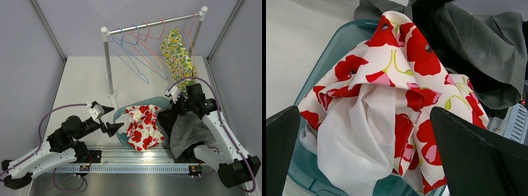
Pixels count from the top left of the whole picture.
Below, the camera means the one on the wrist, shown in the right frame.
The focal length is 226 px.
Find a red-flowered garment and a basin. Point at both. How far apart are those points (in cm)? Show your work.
Red-flowered garment: pixel (398, 77), depth: about 23.3 cm
Basin: pixel (329, 54), depth: about 42.8 cm
Difference across the image: about 11.7 cm
Depth difference = 42.8 - 23.3 = 19.5 cm
Distance = sqrt(difference across the image^2 + depth difference^2) = sqrt(11.7^2 + 19.5^2) = 22.7 cm
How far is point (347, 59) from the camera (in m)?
0.38
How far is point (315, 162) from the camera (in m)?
0.32
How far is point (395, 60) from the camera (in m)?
0.24
